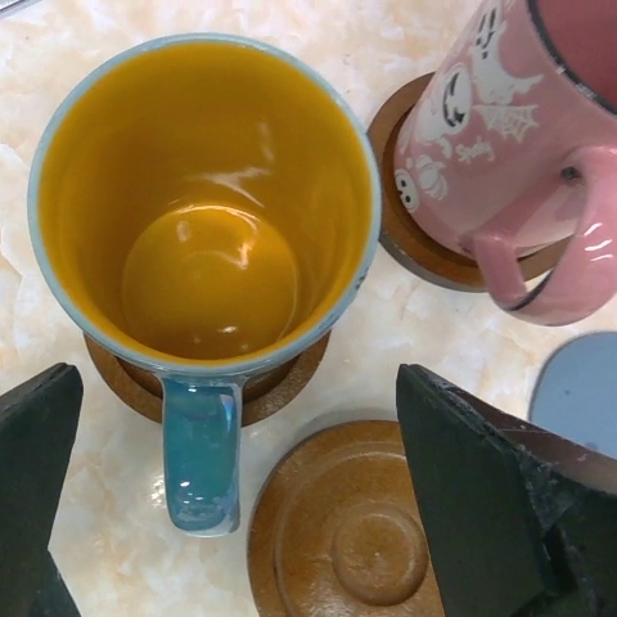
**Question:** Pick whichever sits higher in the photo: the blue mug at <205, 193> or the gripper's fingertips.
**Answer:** the blue mug at <205, 193>

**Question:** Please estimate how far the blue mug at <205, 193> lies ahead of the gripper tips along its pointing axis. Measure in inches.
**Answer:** 3.0 inches

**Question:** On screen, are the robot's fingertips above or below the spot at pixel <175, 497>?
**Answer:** above

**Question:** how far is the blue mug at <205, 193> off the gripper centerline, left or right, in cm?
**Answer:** left: 1.1 centimetres

